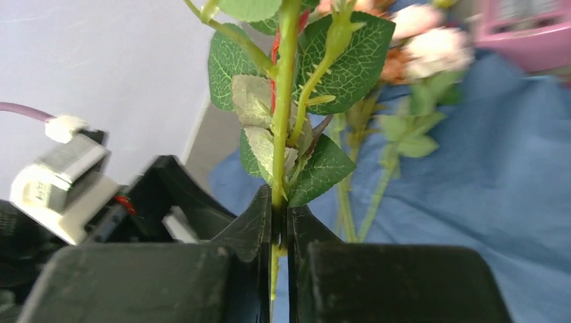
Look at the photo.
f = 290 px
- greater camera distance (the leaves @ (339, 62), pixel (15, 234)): pixel (15, 234)
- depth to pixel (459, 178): 0.322 meters
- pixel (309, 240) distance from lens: 0.082 meters
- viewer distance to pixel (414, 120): 0.370 meters
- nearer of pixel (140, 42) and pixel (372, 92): pixel (372, 92)
